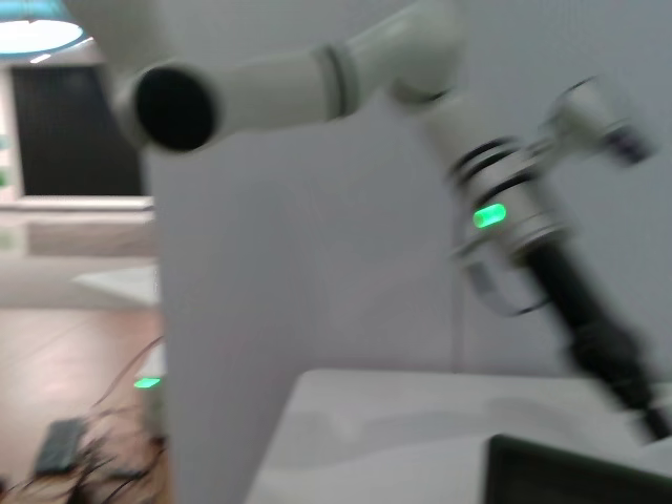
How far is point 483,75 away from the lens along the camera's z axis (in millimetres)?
719

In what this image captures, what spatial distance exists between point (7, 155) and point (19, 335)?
2446 mm

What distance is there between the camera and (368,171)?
747 millimetres

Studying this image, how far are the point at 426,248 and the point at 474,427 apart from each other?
0.218 meters

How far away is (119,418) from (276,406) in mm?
1841

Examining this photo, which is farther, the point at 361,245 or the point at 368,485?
the point at 361,245

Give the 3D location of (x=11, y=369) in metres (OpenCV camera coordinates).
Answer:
(-1.453, 0.504, 2.808)

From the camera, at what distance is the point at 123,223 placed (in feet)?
17.592

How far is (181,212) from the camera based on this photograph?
0.770m

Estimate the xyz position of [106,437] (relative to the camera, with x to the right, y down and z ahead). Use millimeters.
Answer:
(-842, 653, 2283)

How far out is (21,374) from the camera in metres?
2.763

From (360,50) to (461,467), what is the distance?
368 millimetres

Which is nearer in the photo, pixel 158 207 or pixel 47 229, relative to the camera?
pixel 158 207

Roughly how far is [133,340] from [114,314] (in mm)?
463

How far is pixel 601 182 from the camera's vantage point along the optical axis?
28.83 inches

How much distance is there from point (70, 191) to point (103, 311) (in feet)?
6.255

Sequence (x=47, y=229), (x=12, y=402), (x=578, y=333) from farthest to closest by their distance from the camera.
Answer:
(x=47, y=229) > (x=12, y=402) > (x=578, y=333)

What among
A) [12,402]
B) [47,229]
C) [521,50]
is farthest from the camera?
[47,229]

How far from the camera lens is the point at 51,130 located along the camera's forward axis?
16.534 feet

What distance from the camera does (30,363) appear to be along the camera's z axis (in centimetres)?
288.4

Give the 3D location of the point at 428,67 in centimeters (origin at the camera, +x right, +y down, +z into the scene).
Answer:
(7.2, -15.7, 53.9)

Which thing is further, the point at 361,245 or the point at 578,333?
the point at 361,245

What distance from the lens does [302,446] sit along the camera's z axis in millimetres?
594
